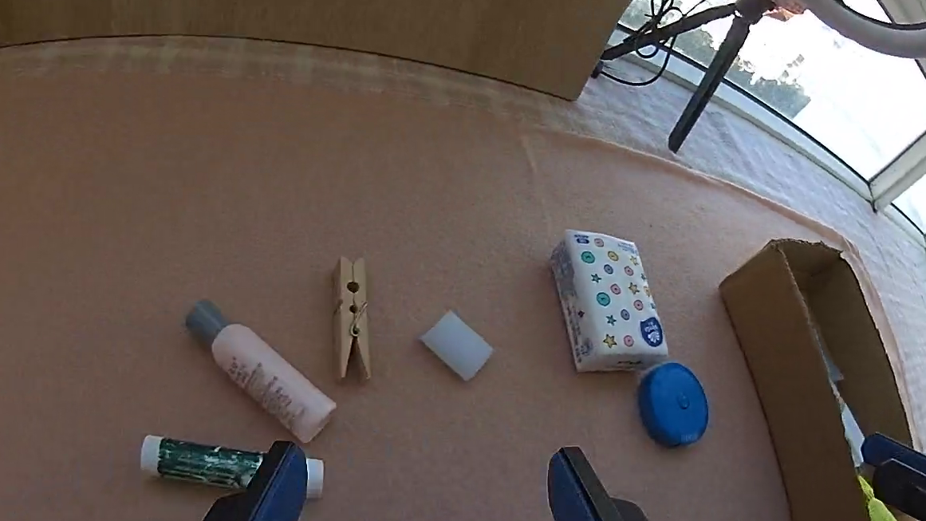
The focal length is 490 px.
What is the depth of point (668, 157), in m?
0.40
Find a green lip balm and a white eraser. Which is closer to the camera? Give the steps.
Green lip balm: pixel (222, 464), depth ≈ 16.0 cm
White eraser: pixel (458, 345), depth ≈ 22.2 cm
Depths: 16.0 < 22.2
Closer: green lip balm
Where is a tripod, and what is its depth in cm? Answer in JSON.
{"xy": [719, 65], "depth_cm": 36.4}
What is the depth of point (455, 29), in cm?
31.7
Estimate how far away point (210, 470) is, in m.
0.16
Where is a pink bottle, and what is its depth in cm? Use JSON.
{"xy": [262, 372], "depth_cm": 17.9}
